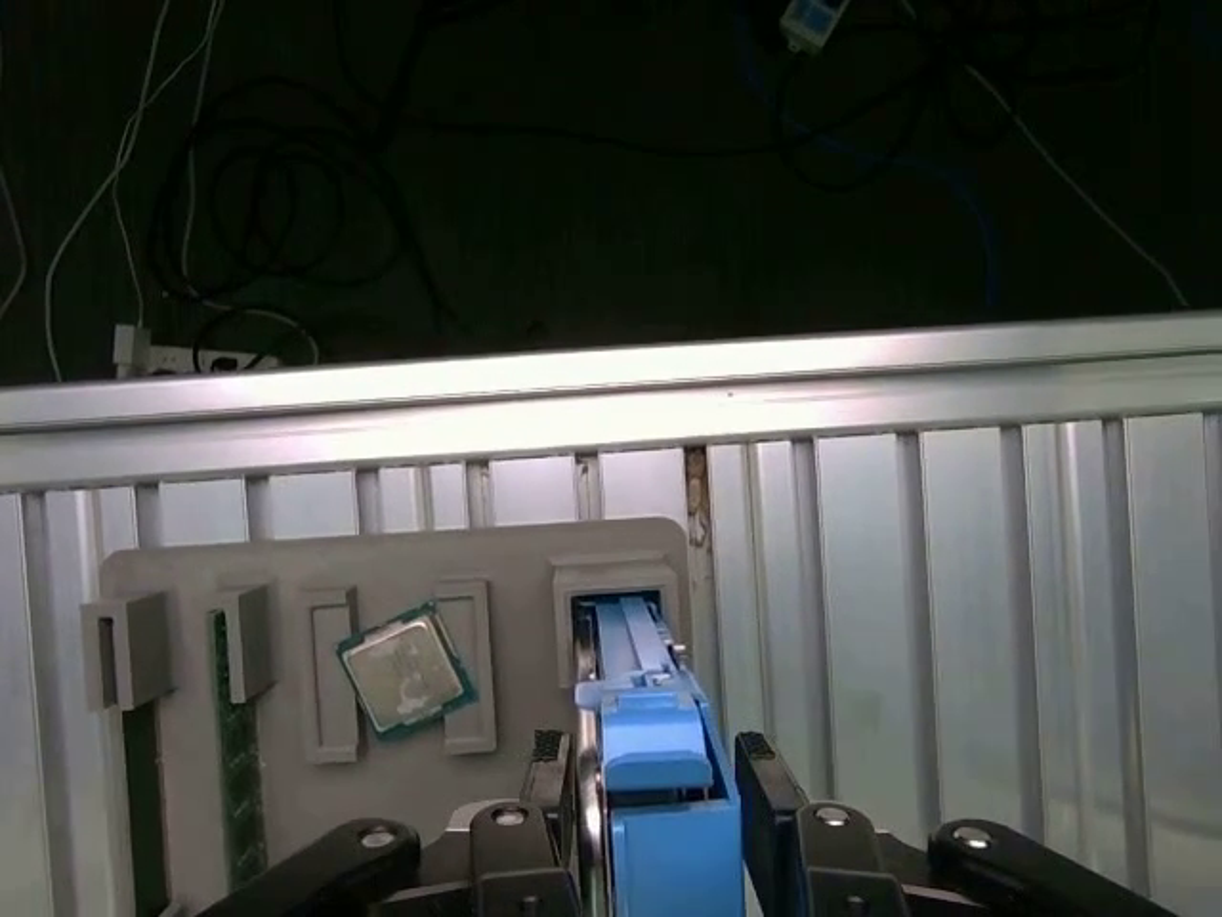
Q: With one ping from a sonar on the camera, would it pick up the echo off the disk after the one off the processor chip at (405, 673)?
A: No
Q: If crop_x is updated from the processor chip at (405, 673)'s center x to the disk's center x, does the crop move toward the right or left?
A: Right
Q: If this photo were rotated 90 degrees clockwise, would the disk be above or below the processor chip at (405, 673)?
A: Below
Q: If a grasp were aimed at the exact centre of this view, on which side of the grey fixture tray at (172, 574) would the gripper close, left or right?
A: Right
